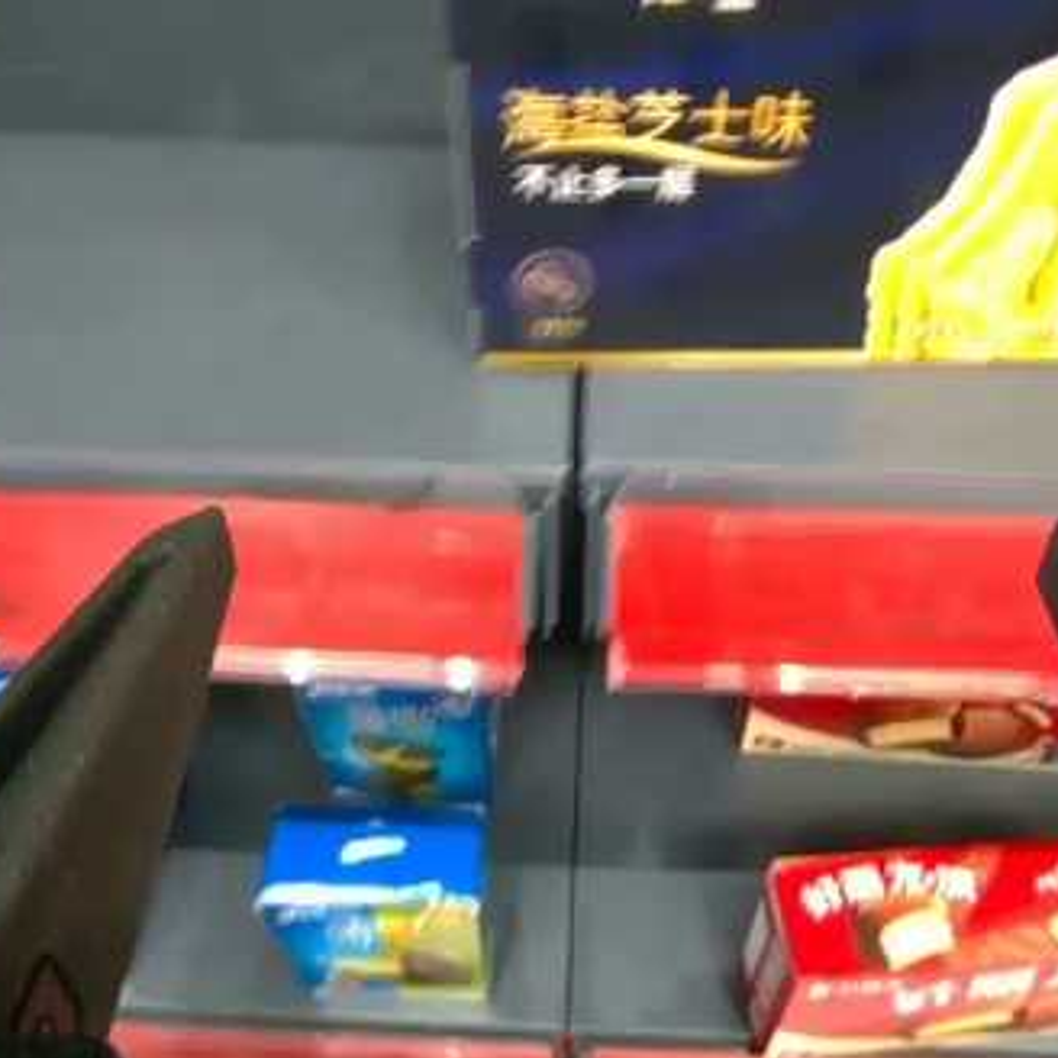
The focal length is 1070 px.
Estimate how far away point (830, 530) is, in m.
0.231
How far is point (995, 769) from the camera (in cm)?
64.7
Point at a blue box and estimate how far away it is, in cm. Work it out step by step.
Position in the image: (369, 888)
Edge pixels: (256, 901), (482, 901)
Span in the image = 482 - 256 = 226 px
Actual span ≈ 10.4 cm
Distance from the camera = focal length * actual span / span in the image = 1070 * 10.4 / 226 = 49.2 cm
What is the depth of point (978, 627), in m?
0.240
